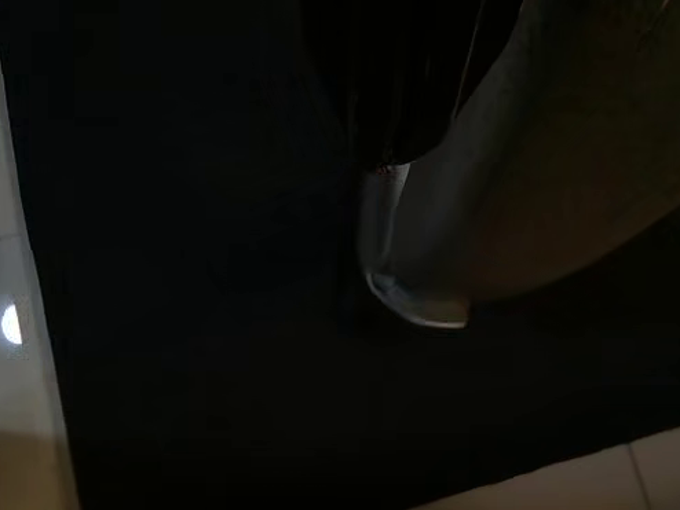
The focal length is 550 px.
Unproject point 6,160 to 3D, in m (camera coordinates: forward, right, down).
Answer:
(0.570, -0.355, -0.101)

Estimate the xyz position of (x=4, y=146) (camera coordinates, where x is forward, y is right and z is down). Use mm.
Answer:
(572, -358, -116)

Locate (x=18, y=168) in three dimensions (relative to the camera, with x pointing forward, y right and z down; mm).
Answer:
(571, -342, -92)

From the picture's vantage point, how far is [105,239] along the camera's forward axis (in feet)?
1.873

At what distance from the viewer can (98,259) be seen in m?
0.568

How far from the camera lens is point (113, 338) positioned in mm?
560

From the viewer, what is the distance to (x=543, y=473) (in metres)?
0.599

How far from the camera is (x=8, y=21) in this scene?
1.935ft

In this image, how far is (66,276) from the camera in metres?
0.564

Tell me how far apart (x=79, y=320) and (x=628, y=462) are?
0.616 meters

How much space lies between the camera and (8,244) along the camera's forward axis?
22.06 inches

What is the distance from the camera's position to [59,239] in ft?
1.862

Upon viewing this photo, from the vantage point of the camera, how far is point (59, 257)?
1.855 ft
